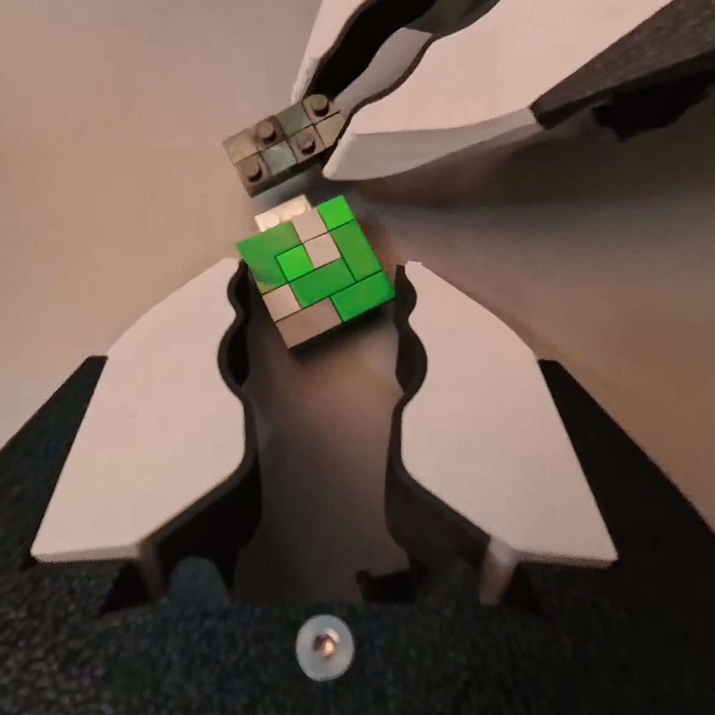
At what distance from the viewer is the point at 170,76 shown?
151mm

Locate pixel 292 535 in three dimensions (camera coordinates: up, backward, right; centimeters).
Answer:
(-4.6, -13.5, -1.8)

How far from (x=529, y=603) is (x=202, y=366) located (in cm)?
6.1

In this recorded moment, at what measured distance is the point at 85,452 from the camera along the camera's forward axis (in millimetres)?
73

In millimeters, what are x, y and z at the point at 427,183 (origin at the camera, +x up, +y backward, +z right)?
(55, -152, 21)

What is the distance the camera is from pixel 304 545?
135 millimetres

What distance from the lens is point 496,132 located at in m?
0.10

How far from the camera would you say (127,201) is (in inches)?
5.69

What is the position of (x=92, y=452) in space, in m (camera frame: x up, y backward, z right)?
(-0.014, -0.073, -0.040)

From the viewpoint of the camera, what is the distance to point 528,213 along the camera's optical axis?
15.3cm

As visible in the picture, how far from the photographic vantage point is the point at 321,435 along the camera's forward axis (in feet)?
0.46

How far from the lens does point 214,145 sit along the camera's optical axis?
5.87 inches

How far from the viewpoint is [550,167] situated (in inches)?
6.13
